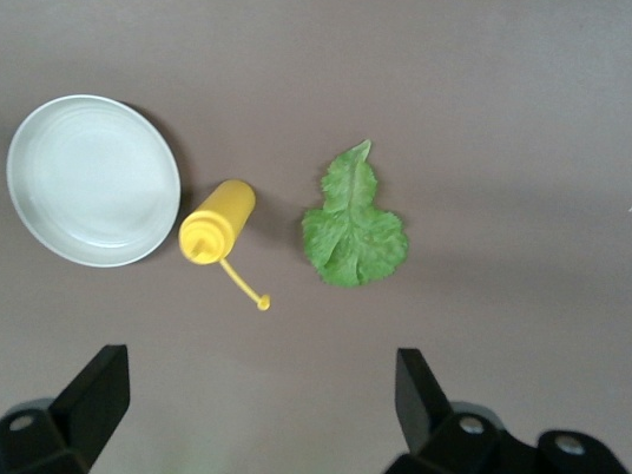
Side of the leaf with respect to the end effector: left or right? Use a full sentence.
In the photo, the leaf is found to the right of the gripper.
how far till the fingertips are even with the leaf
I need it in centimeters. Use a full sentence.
The remaining forward travel before the fingers are even with the leaf is 34.7 centimetres.
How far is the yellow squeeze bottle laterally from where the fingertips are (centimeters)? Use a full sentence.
Centering the tool tip on the yellow squeeze bottle calls for a sideways translation of 6.0 centimetres to the left.
